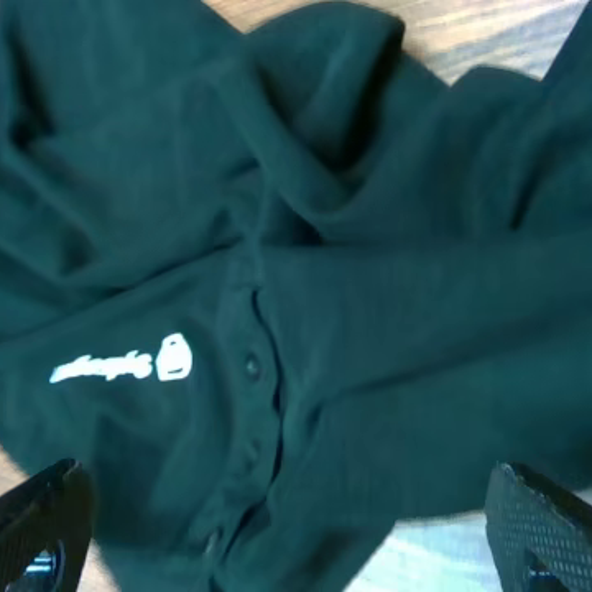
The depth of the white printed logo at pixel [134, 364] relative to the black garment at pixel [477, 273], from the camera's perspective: farther.
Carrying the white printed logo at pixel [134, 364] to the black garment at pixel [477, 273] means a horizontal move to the right in the frame.
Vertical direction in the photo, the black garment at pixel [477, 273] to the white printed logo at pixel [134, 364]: down.
